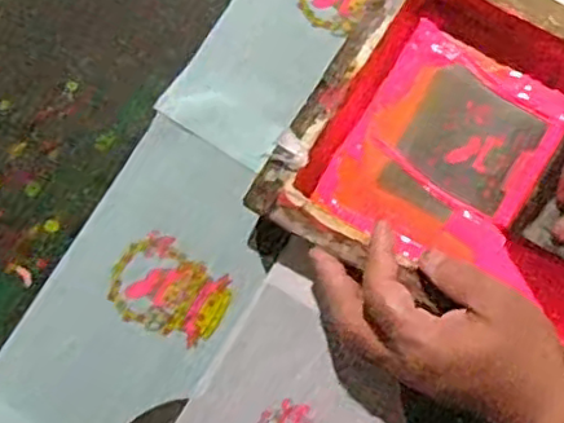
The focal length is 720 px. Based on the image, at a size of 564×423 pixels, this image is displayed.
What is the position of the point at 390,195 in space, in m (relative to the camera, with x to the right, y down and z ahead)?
(0.077, -0.011, 0.513)

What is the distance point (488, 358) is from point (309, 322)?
0.477 feet

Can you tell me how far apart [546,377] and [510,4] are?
0.811ft

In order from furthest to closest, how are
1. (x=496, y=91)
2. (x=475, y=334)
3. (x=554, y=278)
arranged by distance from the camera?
(x=496, y=91)
(x=554, y=278)
(x=475, y=334)

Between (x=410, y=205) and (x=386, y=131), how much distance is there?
5.6 centimetres

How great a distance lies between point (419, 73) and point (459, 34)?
42 mm

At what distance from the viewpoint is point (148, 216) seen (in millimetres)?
565

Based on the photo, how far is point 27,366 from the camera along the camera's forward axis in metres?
0.556

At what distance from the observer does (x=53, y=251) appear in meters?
0.576

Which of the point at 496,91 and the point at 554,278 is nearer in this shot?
the point at 554,278

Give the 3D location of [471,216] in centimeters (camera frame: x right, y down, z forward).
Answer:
(13.2, 0.4, 49.4)

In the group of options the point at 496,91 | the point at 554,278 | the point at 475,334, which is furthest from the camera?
the point at 496,91

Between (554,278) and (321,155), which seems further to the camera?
(321,155)

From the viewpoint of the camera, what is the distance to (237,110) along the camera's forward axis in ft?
1.797

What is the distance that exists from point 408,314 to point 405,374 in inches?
1.47

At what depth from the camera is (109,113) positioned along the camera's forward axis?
0.589 metres

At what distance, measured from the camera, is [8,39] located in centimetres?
61.6

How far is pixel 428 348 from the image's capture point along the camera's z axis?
407 millimetres

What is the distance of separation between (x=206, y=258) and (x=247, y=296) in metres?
0.042

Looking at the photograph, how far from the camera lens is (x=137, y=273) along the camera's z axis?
0.553m

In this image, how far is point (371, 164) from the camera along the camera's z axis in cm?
51.6

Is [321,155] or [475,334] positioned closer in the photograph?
[475,334]

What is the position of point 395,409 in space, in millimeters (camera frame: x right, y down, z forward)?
(78, 135, 493)
